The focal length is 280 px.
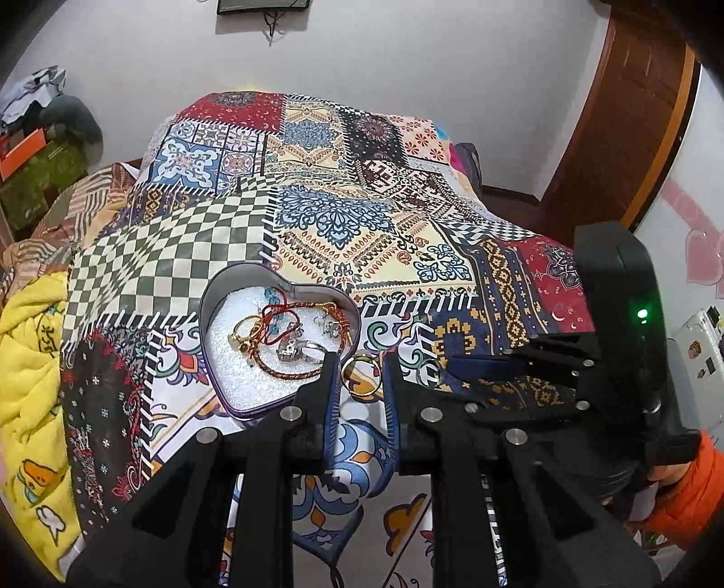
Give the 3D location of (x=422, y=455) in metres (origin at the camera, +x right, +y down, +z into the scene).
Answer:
(0.016, 0.044, 0.064)

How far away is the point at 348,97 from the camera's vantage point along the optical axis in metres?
1.099

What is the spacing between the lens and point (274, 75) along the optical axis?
92.3 centimetres

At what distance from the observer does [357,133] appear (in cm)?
54.3

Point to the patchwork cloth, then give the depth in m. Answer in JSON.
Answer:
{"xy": [326, 216], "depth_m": 0.229}

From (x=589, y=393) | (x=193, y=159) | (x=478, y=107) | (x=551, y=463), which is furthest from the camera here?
(x=478, y=107)

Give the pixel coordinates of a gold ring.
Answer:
[359,376]

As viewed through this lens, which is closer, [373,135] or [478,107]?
[373,135]

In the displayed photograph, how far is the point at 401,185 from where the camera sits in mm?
512

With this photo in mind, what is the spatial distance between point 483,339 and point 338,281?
0.415 ft

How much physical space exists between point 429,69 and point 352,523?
1.575 m

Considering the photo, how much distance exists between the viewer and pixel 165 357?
0.461ft

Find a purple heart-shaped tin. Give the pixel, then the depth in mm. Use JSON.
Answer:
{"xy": [213, 361], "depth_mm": 132}

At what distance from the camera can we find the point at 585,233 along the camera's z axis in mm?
86

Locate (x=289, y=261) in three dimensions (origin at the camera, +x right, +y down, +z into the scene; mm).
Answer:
(-57, -23, 208)

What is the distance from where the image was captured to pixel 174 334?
15.5cm

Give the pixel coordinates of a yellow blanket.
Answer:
[31, 361]

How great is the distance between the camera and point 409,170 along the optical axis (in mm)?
551

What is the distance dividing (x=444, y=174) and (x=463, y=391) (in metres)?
0.549

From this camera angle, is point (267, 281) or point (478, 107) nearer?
point (267, 281)

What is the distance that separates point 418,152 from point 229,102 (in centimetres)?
45.7
